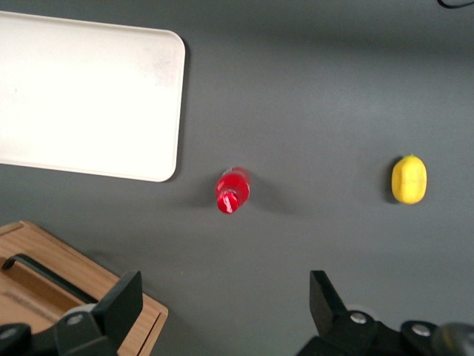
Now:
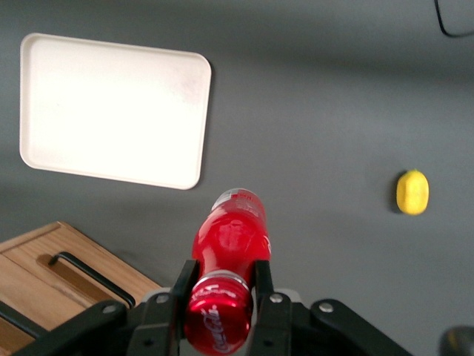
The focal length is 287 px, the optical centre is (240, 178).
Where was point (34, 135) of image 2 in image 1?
out of view
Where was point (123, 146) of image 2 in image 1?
[90, 136]
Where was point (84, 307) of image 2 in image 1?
[42, 316]
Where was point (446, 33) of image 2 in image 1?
[442, 3]
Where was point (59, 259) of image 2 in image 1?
[16, 263]
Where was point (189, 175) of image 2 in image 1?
[164, 165]
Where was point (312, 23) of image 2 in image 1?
out of view
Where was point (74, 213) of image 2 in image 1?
[39, 212]
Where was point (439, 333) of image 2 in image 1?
hidden
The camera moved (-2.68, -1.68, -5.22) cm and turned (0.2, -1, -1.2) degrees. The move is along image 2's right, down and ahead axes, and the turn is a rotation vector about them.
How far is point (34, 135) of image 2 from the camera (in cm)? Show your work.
Same point in image 1: out of view, so can't triangulate
Depth by eye ≈ 58.7 cm
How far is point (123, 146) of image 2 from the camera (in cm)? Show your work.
Same point in image 1: (90, 136)
Lens distortion: small
Without the rotation = (90, 136) rotated by (-0.2, 1, 1.2) degrees = (97, 134)
Shift in x = 97 − 123 = -26 px
Pixels from centre = 97 − 240 = -143 px
Depth = (focal length × move right − pixels from centre × move ahead) ÷ shift = (287 × (-2.68) − (-143) × (-5.22)) ÷ (-26) = (-769.16 − 746.46) ÷ (-26) = -1515.62 ÷ (-26) = 58.3 cm
